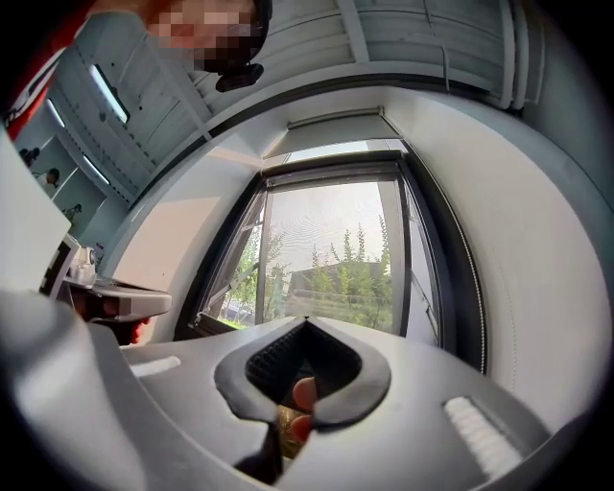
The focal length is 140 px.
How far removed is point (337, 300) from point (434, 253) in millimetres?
416

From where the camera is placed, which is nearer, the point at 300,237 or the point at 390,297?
the point at 390,297

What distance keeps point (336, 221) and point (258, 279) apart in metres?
0.474

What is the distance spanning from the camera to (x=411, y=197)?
0.409 meters

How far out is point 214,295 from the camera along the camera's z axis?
1.536 feet

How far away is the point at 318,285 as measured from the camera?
2.062 feet

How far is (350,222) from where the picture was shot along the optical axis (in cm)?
62.7

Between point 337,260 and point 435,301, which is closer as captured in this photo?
point 435,301

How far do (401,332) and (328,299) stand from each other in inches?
12.64

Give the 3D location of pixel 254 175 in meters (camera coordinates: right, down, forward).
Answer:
(-0.269, -0.367, 0.693)

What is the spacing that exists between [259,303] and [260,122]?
1.019m

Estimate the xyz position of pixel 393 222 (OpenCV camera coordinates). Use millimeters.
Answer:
(376, -104, 567)

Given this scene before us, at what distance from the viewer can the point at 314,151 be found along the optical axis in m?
0.651

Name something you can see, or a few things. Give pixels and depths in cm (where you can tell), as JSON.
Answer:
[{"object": "window screen", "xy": [330, 225]}, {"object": "pale roller housing", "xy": [336, 119], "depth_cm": 86.8}]

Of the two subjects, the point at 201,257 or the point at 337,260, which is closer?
the point at 201,257

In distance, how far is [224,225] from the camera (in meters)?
0.531

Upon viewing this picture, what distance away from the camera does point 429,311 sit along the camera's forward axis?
0.987 ft

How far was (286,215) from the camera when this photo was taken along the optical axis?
0.737 metres
